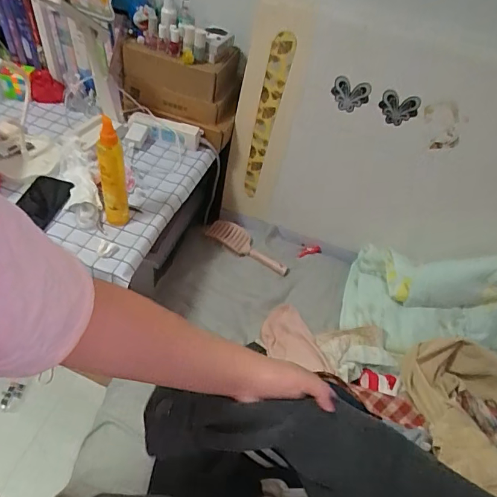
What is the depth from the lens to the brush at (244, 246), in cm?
110.4
